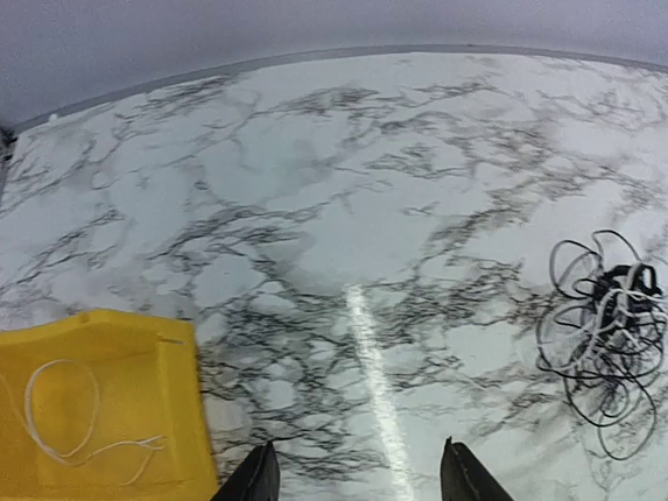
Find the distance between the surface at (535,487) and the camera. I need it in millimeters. 234
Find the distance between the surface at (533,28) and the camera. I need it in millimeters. 430
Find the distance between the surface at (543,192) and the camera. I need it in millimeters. 343
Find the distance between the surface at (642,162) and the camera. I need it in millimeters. 371
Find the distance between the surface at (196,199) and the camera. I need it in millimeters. 331
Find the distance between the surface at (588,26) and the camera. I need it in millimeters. 424
